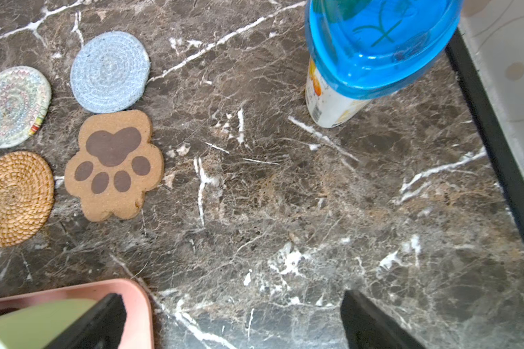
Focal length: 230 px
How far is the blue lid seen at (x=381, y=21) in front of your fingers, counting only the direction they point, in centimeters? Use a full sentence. Measured along the approach axis, the fingertips are short of the blue lid seen at (x=381, y=21) by 11.6 centimeters.
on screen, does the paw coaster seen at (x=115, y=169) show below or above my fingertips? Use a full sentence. The paw coaster seen at (x=115, y=169) appears above the fingertips in the photo.
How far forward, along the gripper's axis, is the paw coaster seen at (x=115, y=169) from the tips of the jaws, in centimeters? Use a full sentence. Counting only the direction the gripper points, the paw coaster seen at (x=115, y=169) is ahead of the jaw tips by 17.4 centimeters.
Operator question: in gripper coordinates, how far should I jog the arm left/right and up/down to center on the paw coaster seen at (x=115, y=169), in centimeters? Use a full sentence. The in-plane displacement from the gripper axis to the paw coaster seen at (x=115, y=169) amounts to 13.1 centimeters to the left and 2.4 centimeters down.
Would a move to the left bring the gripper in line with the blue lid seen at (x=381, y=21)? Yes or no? No
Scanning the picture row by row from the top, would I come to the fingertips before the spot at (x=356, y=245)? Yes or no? No.
